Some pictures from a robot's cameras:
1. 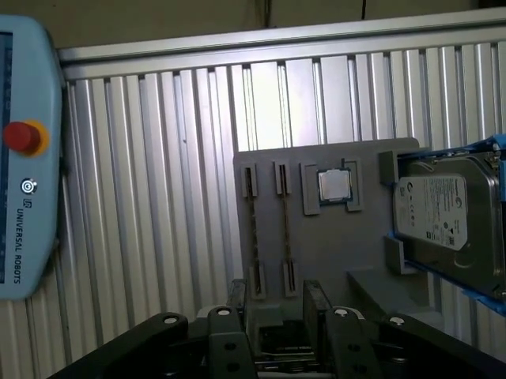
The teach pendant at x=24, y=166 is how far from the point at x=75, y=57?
13.4 cm

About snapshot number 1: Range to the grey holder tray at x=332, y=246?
34.8 cm

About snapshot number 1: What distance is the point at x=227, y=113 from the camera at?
35.2 cm

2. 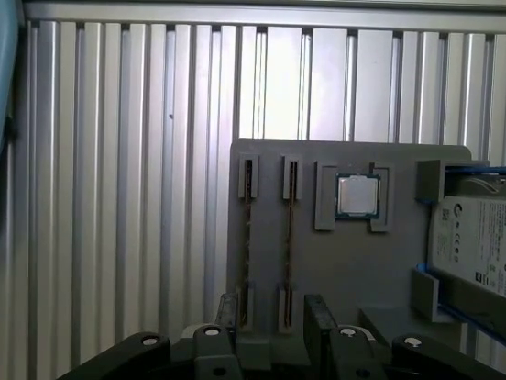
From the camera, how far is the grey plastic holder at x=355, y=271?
31.3 cm

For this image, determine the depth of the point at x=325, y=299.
31.4 cm

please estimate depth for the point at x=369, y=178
29.9 cm

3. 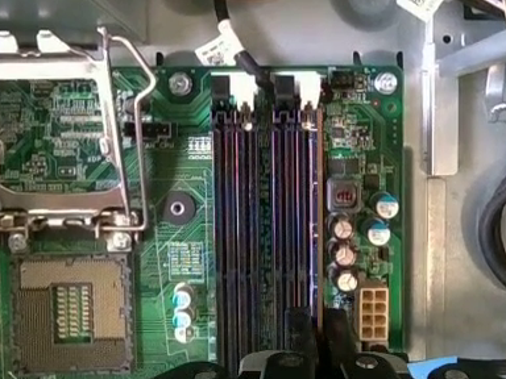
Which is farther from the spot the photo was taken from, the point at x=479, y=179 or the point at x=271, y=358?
the point at x=479, y=179

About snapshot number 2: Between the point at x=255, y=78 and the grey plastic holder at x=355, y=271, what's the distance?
18.8 cm

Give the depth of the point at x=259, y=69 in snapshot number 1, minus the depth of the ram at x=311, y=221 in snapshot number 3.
17.2 cm

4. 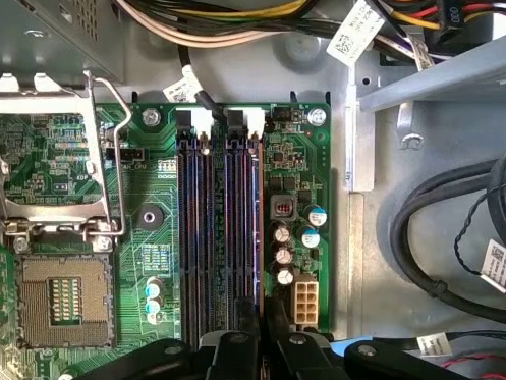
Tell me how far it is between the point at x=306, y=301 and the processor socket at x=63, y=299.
10.6 cm

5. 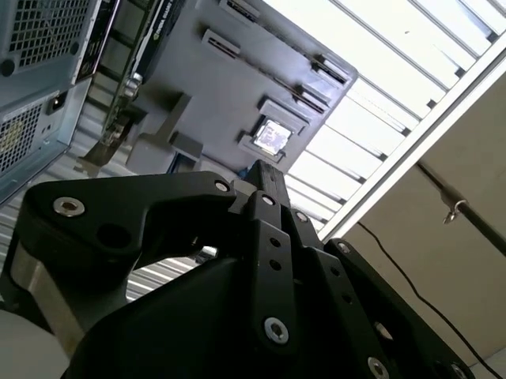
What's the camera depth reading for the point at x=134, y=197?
8.3 cm

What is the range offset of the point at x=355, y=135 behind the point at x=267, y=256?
29.1 cm

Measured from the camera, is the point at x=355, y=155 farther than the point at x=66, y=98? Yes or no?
yes

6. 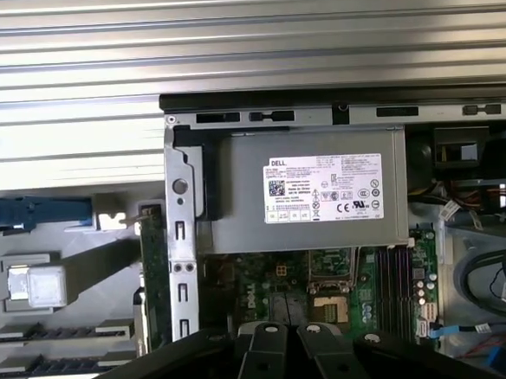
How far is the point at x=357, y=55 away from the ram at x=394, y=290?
25.7 cm

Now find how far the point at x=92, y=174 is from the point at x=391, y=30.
36.4 cm

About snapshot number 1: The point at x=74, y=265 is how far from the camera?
36.4 cm

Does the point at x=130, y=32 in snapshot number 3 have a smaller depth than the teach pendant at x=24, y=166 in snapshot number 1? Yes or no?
yes

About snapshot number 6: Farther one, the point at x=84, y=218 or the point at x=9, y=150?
the point at x=9, y=150

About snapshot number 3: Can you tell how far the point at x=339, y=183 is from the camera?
18.0 cm

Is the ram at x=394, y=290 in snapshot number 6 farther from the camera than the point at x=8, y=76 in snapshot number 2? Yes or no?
yes

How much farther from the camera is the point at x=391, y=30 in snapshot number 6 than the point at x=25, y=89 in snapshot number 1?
5.7 cm

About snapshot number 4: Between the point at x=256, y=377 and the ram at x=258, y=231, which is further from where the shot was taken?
the ram at x=258, y=231

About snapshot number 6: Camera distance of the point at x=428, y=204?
37.0 cm

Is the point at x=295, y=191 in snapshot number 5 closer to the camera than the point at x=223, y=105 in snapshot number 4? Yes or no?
no

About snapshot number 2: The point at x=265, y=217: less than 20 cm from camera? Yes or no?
no

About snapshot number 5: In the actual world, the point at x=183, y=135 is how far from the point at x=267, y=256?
30.1 cm

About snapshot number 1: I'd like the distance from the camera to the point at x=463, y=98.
34.6 cm

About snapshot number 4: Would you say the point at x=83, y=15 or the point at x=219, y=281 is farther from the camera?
the point at x=219, y=281

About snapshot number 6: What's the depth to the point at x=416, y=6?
37.1 cm

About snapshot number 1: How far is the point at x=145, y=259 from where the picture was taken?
36.1 cm

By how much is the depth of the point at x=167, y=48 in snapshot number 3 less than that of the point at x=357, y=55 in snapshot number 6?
18.3 cm

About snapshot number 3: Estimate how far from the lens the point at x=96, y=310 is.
18.9 cm

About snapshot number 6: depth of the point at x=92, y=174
38.1 cm

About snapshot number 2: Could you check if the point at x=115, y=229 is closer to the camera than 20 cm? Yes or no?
no

